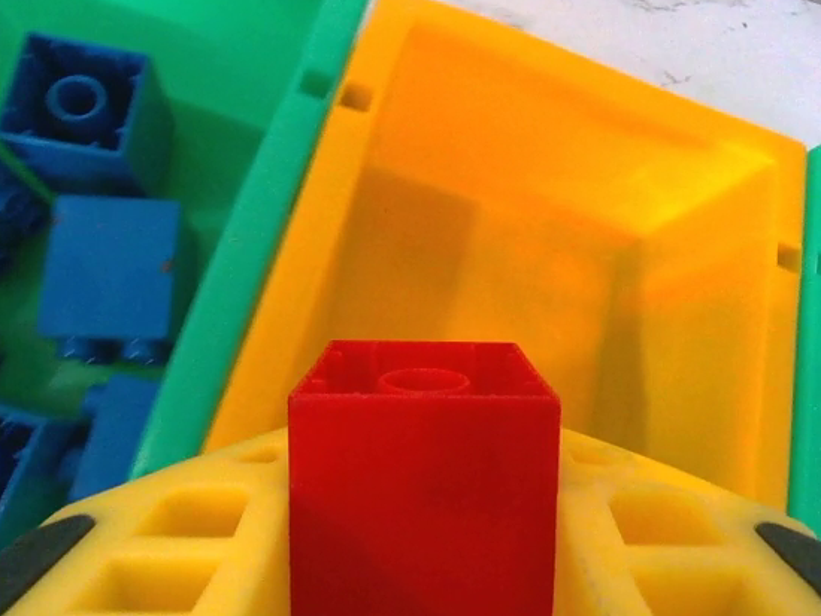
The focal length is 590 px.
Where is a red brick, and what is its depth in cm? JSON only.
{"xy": [423, 503], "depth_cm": 6.7}
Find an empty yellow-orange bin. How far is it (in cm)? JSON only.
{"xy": [539, 220], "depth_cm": 21.0}
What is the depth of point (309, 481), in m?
0.066
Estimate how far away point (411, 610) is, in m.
0.068
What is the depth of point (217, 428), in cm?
10.7
